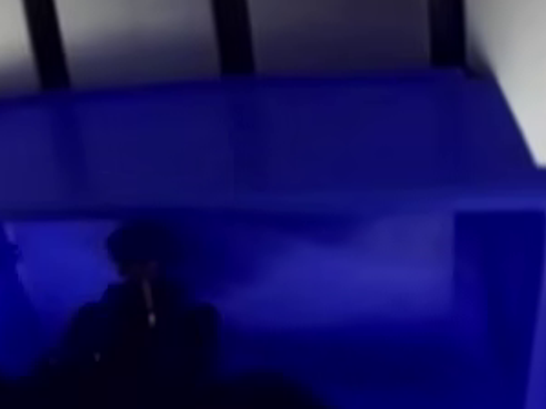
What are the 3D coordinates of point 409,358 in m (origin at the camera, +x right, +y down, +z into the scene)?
(0.039, 0.044, 0.193)

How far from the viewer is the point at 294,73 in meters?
0.16

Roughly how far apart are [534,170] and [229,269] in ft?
0.35

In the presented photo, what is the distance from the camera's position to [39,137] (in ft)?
0.46

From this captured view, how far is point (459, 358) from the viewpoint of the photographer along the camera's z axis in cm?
18.8

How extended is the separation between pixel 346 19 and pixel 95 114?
61mm

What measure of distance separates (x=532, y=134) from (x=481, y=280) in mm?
40

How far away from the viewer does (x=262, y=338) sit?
199mm

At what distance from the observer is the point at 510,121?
0.413 ft

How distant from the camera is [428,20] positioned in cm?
15.5

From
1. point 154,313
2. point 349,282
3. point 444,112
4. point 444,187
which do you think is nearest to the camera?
point 444,187

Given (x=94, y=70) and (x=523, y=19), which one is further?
(x=94, y=70)

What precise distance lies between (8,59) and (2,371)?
3.76 inches

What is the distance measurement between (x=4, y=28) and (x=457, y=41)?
0.12 m

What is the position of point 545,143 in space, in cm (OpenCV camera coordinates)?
(6.6, -1.5, 16.0)

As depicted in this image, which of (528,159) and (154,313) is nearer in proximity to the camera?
(528,159)

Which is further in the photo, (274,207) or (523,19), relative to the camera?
(523,19)

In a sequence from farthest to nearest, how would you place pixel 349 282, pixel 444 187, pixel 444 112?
pixel 349 282
pixel 444 112
pixel 444 187

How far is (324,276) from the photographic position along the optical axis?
185mm

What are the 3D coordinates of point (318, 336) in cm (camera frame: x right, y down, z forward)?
(1.3, 3.7, 19.2)

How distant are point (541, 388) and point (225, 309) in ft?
0.35

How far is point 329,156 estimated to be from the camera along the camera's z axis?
11.1 centimetres

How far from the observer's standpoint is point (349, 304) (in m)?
0.19
